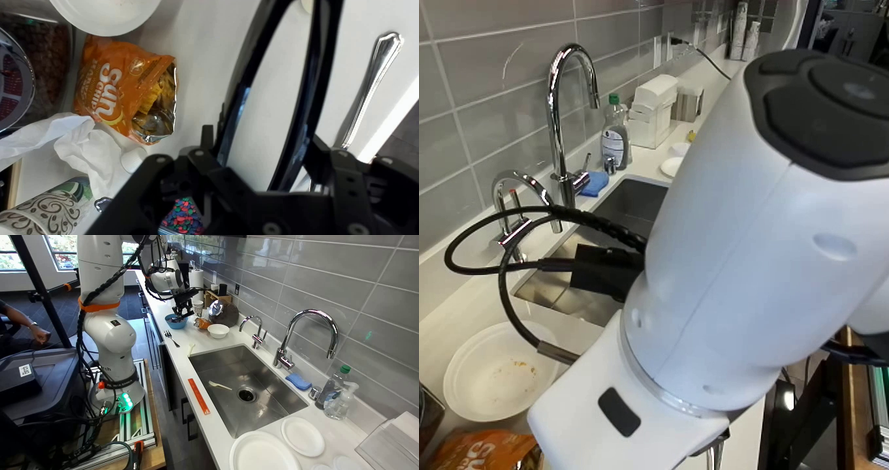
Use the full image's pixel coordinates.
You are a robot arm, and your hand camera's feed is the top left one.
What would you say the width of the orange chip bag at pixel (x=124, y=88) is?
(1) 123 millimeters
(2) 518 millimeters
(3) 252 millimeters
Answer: (1)
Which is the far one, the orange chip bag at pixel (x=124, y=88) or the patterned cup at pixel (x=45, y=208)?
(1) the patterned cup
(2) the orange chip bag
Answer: (1)
